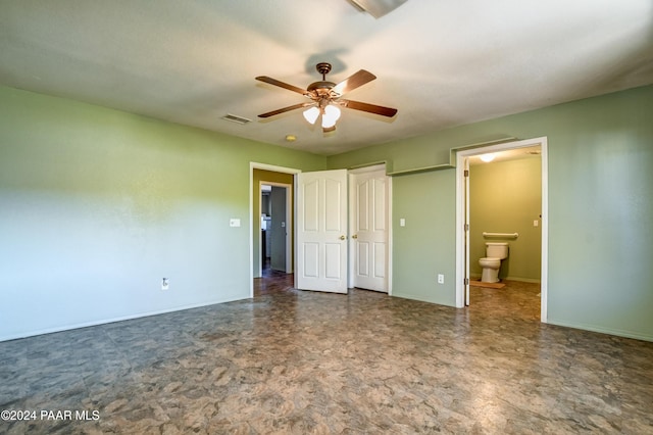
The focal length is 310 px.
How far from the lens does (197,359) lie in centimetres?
258

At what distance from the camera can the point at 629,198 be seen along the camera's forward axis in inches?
120

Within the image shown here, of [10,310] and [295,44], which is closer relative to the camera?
[295,44]

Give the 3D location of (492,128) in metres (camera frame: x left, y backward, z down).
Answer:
(-2.08, -3.93, -1.12)

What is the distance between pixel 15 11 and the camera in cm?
197

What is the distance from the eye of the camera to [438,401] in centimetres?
197

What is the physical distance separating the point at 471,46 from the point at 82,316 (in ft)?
14.8

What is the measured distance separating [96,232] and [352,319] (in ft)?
10.0

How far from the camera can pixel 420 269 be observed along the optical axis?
15.1 feet

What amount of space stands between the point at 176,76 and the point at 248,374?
2591 millimetres

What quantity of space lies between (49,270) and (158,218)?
1157 millimetres

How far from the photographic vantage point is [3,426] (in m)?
1.74

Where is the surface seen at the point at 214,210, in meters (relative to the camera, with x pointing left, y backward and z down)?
(1.59, -4.45, -0.09)

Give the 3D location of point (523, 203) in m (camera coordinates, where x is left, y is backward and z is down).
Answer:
(-3.82, -6.06, -0.27)

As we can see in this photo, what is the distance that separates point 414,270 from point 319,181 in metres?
2.13

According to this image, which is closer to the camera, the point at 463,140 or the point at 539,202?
the point at 463,140

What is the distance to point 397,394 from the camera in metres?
2.05

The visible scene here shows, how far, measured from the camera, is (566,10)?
1.96 meters

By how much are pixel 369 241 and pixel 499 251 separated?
8.98 ft

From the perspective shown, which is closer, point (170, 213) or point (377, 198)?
point (170, 213)

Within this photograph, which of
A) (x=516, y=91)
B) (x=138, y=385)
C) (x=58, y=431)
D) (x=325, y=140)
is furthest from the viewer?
(x=325, y=140)

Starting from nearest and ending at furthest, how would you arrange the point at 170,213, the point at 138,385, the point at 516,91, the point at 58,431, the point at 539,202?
1. the point at 58,431
2. the point at 138,385
3. the point at 516,91
4. the point at 170,213
5. the point at 539,202

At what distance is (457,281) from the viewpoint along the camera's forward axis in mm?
4199
